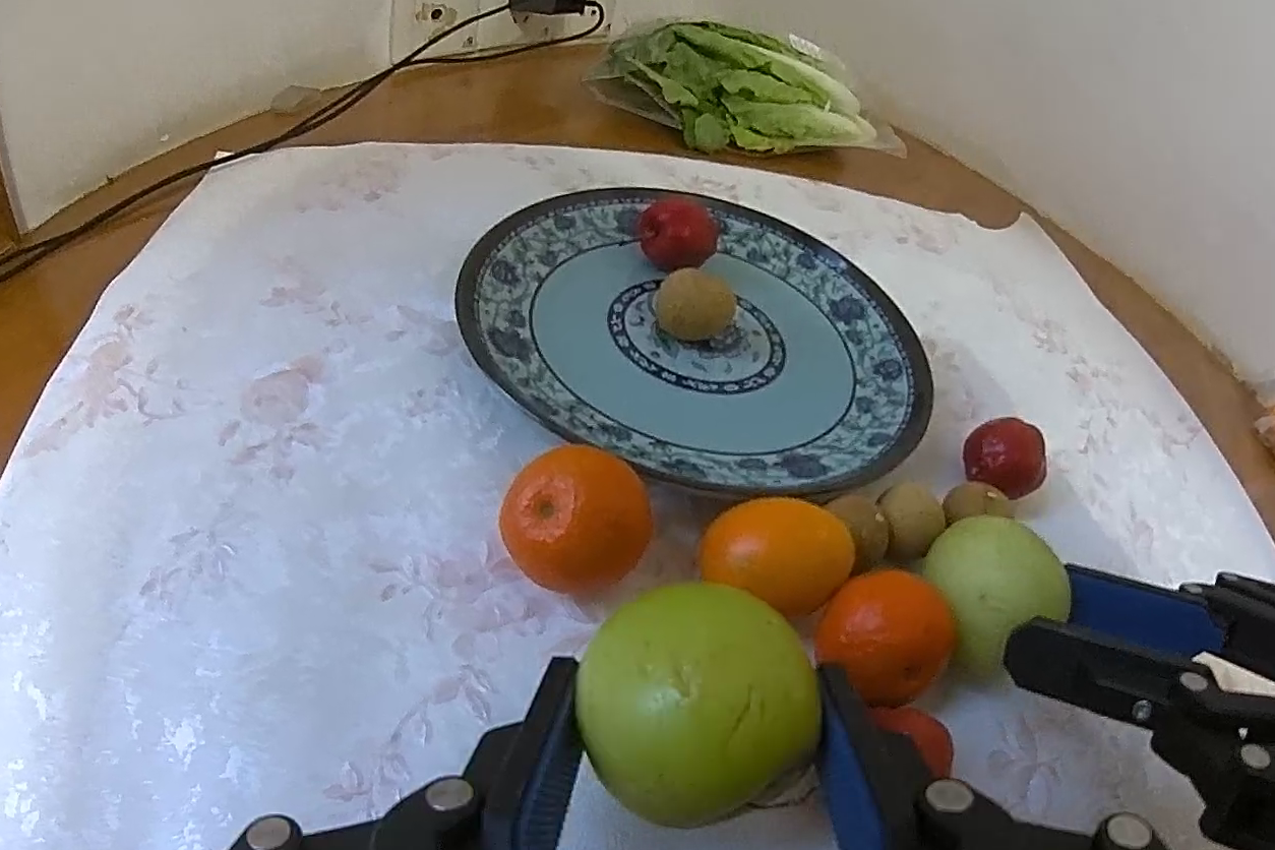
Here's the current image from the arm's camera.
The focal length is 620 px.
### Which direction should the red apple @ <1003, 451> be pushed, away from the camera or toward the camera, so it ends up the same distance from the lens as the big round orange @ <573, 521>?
toward the camera

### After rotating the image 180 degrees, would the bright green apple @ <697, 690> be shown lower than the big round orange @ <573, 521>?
no

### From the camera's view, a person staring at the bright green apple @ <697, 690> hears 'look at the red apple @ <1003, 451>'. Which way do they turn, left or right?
right

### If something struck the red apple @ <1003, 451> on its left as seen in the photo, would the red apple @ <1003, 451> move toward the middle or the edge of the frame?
the edge

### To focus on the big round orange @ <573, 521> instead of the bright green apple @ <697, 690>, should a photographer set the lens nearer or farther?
farther

